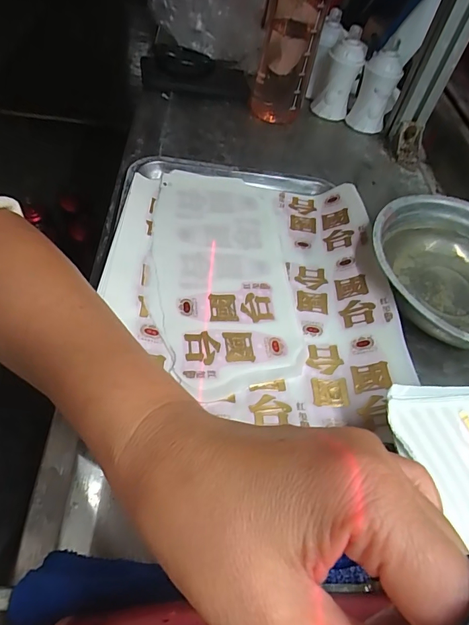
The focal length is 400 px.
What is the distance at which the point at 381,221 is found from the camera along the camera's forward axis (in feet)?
1.374

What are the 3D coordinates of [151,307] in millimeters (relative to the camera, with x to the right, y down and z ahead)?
(-74, -5, 365)

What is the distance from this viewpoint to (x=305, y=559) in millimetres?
118

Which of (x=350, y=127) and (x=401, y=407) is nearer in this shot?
(x=401, y=407)

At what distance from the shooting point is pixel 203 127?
1.846 feet

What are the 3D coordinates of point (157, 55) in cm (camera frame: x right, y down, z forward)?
(-12.1, -40.6, 63.7)

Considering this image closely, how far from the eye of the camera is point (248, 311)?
38.1 cm

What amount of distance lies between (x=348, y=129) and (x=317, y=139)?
72mm

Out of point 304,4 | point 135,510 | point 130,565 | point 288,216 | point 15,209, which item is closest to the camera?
point 135,510

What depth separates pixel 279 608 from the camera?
0.111 meters

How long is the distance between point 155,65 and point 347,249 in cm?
46.2

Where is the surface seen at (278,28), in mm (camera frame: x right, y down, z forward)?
(62, -398, 563)

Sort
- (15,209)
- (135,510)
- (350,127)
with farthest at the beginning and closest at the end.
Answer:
(350,127) → (15,209) → (135,510)

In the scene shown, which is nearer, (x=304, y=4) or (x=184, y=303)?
(x=184, y=303)

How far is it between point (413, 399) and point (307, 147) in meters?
0.438

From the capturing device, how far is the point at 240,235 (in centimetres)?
44.0

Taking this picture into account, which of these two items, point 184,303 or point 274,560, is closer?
point 274,560

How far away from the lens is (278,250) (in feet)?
1.432

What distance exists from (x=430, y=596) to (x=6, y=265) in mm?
237

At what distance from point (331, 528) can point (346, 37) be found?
684 millimetres

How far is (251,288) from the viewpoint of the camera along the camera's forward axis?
39.8 centimetres

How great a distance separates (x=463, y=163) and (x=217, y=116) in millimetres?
378

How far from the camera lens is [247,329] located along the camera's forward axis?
0.367 meters
